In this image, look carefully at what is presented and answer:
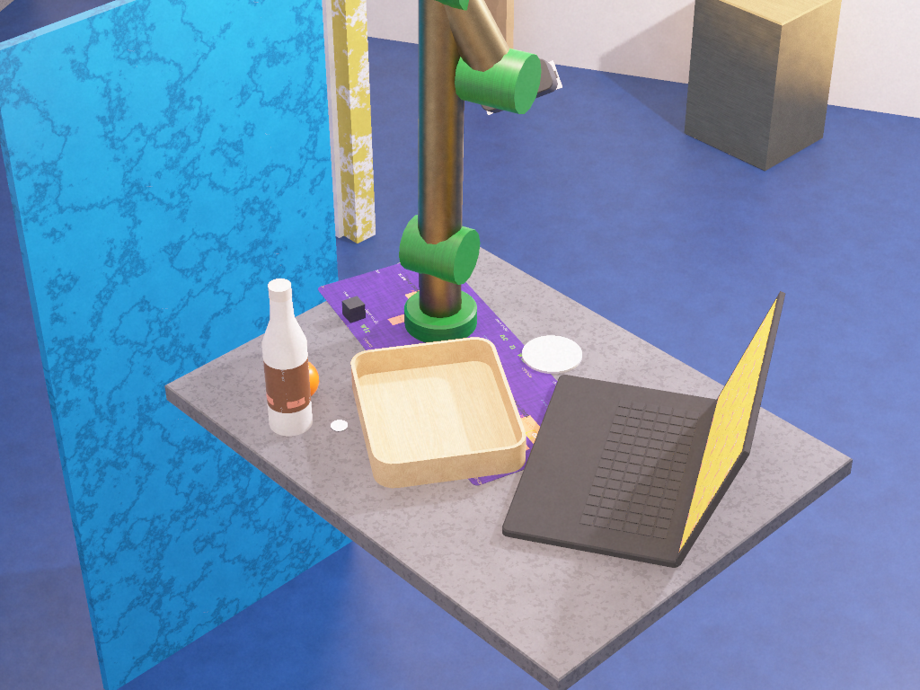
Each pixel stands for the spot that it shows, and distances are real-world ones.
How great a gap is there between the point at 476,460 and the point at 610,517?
0.195 metres

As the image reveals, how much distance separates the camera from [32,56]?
2.454 metres

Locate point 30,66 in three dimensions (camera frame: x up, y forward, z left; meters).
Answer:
(0.397, 2.458, 0.611)

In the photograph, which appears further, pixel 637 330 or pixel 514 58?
pixel 637 330

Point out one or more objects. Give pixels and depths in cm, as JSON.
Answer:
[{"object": "laptop", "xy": [639, 461], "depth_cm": 230.4}, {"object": "tray", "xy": [437, 412], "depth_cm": 240.4}]

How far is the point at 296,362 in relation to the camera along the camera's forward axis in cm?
230.2

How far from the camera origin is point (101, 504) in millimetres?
2950

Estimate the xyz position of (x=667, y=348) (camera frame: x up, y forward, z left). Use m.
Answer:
(-0.007, 4.026, -0.484)

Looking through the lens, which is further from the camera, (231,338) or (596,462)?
(231,338)

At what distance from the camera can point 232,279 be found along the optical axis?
115.55 inches

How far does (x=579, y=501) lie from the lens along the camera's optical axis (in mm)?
2241

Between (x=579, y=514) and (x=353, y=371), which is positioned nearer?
(x=579, y=514)

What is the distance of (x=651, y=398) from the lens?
2.413m

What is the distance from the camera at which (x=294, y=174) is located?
2929 mm

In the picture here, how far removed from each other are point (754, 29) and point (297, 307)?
6.215 feet

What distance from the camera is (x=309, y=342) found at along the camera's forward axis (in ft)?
8.343

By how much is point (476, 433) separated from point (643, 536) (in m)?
0.302

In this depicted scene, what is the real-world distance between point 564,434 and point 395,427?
23.3 cm
